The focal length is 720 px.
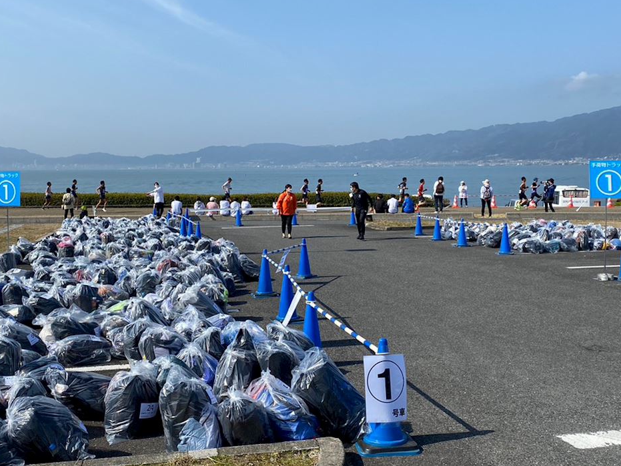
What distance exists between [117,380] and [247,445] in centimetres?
134

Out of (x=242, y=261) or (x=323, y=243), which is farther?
(x=323, y=243)

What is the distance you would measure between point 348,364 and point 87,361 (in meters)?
2.81

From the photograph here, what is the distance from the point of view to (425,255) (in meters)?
18.0

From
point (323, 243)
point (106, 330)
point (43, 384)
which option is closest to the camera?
point (43, 384)

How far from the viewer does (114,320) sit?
27.2 feet

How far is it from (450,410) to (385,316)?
13.4 feet

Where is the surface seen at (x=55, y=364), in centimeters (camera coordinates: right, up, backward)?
(-237, -121, -660)

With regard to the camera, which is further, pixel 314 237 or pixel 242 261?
pixel 314 237

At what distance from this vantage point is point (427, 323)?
383 inches

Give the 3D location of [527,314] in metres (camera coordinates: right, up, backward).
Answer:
(3.06, -1.15, -10.32)

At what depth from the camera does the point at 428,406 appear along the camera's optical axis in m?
6.26

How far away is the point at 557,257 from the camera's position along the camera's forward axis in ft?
56.2

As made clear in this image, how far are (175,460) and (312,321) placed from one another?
3.41 metres

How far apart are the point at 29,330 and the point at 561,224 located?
1788 cm

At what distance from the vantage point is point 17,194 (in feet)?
59.3

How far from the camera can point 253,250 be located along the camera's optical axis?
19346mm

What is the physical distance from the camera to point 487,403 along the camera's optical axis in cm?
632

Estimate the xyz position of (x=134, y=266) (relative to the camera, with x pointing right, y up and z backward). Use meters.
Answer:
(-3.14, -0.59, -12.70)

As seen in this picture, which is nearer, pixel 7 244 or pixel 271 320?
pixel 271 320

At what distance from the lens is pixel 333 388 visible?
218 inches

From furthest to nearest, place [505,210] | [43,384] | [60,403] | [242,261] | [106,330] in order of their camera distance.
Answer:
1. [505,210]
2. [242,261]
3. [106,330]
4. [43,384]
5. [60,403]

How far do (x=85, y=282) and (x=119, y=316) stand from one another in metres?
3.44
